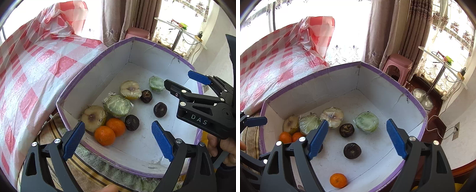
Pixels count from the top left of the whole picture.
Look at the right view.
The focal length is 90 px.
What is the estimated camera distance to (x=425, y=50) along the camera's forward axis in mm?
620

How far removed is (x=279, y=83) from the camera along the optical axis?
177mm

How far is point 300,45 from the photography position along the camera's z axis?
1.174 ft

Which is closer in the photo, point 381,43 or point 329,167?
point 329,167

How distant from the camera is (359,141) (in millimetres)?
216

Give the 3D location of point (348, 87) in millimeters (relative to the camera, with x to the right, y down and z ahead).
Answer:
(-32, -34, 311)

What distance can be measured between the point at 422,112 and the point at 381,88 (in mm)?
131

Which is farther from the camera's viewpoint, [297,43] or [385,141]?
[297,43]

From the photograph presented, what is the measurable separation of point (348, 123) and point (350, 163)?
105 mm

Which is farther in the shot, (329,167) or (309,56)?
(309,56)

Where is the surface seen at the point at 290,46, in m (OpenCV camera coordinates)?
(-0.434, -0.331, 0.398)

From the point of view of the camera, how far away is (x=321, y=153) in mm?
184

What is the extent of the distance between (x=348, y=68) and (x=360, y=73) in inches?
1.92

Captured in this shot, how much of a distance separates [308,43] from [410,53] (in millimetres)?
1311

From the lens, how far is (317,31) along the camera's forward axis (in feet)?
0.935

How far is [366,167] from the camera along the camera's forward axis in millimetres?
171

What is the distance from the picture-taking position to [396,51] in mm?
1085
